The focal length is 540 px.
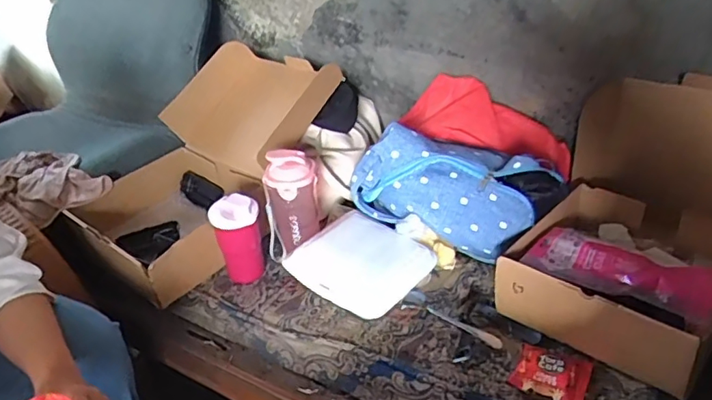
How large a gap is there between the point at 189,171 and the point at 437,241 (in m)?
0.507

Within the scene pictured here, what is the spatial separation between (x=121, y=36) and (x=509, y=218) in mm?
918

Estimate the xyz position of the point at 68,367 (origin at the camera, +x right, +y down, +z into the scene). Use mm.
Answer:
(-315, 184, 593)

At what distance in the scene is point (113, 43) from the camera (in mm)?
1195

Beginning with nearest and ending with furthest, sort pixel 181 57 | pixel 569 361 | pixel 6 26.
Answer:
pixel 569 361, pixel 181 57, pixel 6 26

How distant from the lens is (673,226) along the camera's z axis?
0.822 metres

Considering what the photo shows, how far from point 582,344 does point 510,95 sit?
479 millimetres

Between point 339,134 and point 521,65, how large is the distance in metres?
0.341

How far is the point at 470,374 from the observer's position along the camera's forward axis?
68.7cm

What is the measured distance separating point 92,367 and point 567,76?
2.800 feet

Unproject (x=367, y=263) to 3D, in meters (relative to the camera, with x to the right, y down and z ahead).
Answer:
(0.017, 0.091, 0.767)

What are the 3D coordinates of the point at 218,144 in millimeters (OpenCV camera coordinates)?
(-259, -105, 1022)

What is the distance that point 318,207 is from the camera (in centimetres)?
98.5

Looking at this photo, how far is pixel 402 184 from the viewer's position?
0.839m

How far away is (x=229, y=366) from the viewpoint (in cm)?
81.4

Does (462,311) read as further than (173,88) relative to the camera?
No

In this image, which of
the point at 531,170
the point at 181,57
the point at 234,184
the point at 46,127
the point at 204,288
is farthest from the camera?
the point at 46,127

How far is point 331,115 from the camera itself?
100.3 centimetres

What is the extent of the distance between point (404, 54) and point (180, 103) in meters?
0.436

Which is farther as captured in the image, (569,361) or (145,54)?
(145,54)

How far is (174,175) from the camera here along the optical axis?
1.070 metres

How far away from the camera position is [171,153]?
1.057 meters

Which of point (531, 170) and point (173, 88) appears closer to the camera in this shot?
point (531, 170)
